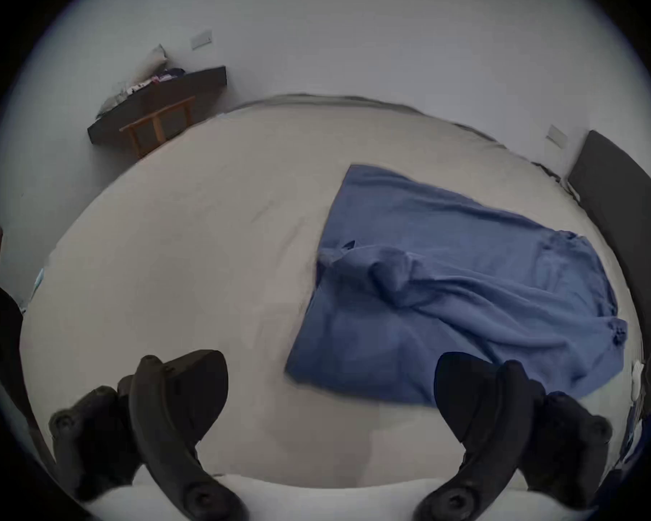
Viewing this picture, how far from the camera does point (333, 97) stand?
2.095 ft

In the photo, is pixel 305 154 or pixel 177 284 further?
pixel 305 154

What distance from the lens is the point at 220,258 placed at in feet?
0.508

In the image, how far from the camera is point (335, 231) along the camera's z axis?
17.8cm

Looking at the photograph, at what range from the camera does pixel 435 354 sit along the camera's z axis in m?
0.114

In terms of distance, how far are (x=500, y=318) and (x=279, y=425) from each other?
18.2 centimetres

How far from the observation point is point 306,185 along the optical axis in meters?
0.222

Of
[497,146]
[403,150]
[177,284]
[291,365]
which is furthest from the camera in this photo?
[497,146]

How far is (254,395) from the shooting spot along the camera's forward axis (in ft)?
0.318

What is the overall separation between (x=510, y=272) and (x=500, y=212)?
127 mm

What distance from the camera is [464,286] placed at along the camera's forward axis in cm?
14.6

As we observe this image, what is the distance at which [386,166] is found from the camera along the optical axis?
26.8 centimetres

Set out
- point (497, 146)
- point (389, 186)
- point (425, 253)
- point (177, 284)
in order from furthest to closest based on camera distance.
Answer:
point (497, 146) → point (389, 186) → point (425, 253) → point (177, 284)

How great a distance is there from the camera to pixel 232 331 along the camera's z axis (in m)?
0.120

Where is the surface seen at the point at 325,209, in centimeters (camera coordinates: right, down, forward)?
(-0.1, -5.1, 19.8)

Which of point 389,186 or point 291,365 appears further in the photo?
point 389,186

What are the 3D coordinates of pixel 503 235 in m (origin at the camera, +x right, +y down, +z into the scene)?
(0.231, -0.032, 0.199)

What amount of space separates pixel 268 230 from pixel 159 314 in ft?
0.383

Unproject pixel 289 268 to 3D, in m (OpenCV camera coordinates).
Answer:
(-0.027, 0.006, 0.153)

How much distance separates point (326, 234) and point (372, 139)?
285mm

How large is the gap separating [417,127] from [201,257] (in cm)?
60.9

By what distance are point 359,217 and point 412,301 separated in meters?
0.094

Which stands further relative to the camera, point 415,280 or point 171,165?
point 171,165
